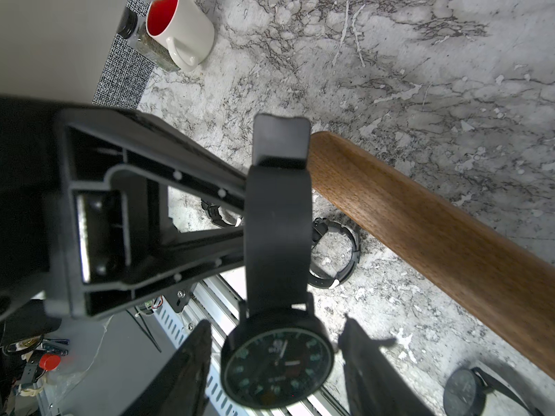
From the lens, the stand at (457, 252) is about 15.6 centimeters away.
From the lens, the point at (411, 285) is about 24.0 centimeters away.
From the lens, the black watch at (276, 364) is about 8.2 centimeters away.
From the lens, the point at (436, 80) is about 24.6 centimeters away.
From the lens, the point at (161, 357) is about 40.9 centimeters away.
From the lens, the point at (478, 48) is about 23.1 centimeters away.
